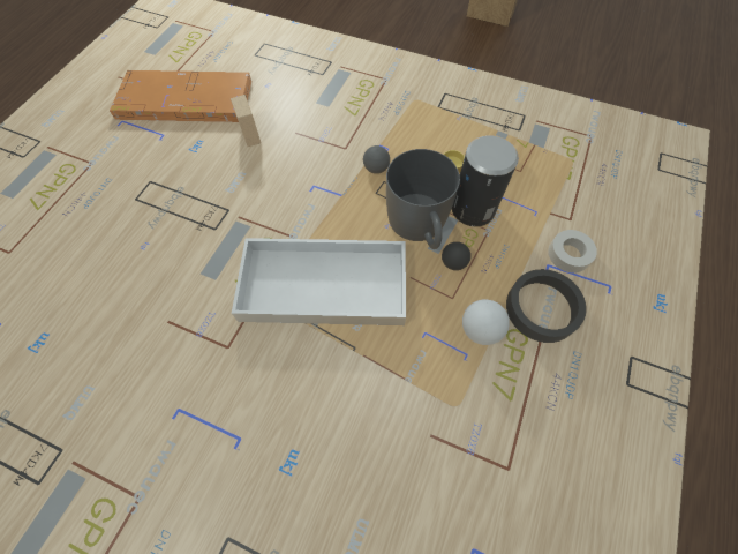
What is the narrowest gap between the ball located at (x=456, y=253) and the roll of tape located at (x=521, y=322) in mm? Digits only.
65

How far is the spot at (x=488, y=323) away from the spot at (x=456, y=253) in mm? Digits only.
110

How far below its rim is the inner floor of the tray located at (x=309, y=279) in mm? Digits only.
26

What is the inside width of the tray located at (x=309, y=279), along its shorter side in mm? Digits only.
103

